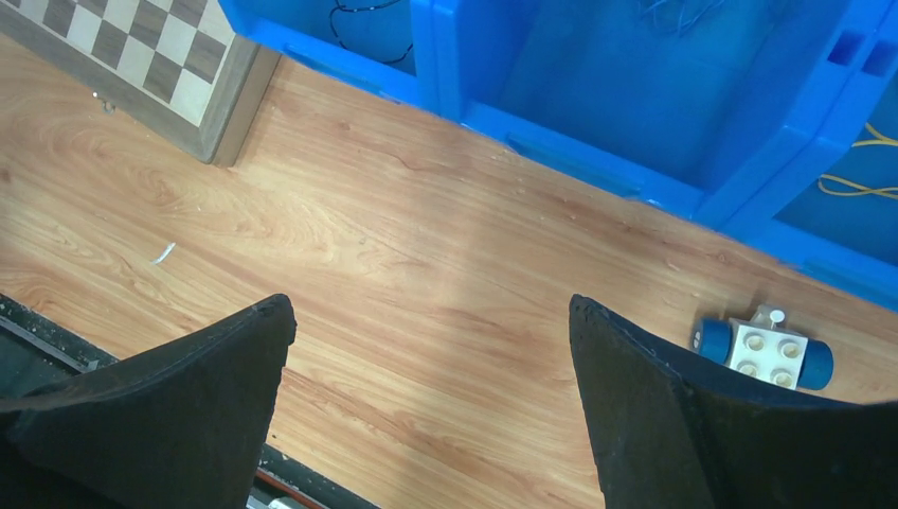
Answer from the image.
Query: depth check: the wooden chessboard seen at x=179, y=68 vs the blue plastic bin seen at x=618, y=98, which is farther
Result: the wooden chessboard
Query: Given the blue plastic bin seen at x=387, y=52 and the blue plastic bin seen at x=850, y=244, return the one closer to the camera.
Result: the blue plastic bin seen at x=850, y=244
